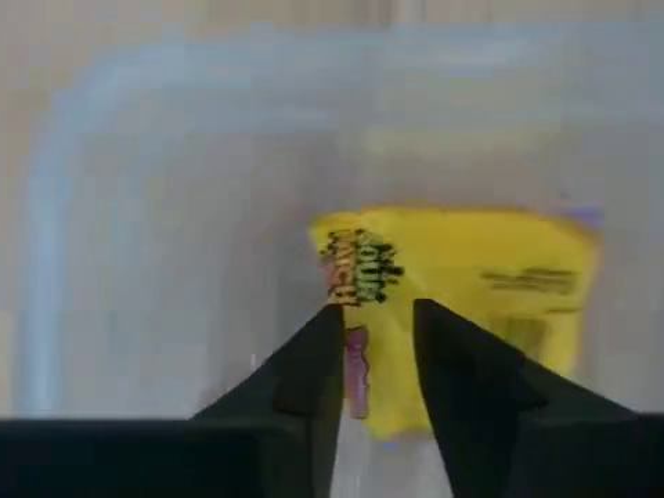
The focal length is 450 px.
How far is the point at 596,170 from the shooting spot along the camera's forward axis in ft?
0.40

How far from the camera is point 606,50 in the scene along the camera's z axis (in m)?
0.12

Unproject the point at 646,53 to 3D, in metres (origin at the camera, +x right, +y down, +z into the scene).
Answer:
(0.087, -0.054, 0.121)

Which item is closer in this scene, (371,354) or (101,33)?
(371,354)

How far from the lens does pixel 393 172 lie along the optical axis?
0.13 meters

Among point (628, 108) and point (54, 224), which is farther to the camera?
point (54, 224)

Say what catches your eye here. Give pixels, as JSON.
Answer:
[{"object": "clear plastic container", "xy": [105, 208]}]

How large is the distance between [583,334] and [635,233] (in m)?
0.03

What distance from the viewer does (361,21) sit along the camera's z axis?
0.13 meters

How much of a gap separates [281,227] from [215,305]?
0.03 meters

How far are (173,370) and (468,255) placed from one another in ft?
0.31

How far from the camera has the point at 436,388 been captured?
0.286 feet

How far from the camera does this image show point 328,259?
11.7cm

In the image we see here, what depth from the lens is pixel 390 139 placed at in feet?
0.43

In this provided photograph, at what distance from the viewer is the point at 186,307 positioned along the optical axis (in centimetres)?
13.7

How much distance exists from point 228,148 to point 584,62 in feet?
0.34

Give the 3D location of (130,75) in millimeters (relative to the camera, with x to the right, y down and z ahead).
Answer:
(-63, -55, 141)
